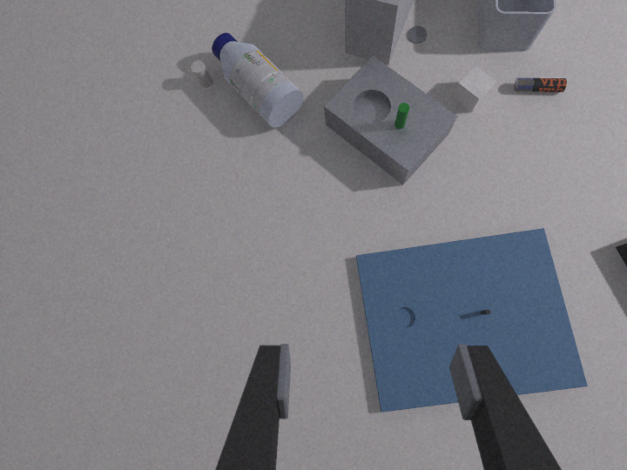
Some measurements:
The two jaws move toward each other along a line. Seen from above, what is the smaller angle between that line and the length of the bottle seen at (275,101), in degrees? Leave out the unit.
49

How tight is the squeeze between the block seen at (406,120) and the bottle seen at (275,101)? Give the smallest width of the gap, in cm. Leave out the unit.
3

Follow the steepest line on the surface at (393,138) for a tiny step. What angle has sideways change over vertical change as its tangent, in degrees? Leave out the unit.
90

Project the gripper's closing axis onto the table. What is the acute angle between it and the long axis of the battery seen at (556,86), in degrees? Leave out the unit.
4

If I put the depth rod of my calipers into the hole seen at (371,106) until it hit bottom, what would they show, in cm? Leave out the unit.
1

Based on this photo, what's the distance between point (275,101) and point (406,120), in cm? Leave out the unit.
14

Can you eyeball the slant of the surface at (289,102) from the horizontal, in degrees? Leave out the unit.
90

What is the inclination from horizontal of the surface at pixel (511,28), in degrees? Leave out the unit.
90

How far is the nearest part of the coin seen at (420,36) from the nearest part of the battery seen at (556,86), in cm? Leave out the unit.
11

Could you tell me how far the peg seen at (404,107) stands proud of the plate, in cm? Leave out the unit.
3

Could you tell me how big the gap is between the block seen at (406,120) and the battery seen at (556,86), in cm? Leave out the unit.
9

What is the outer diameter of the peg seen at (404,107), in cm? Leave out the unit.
1

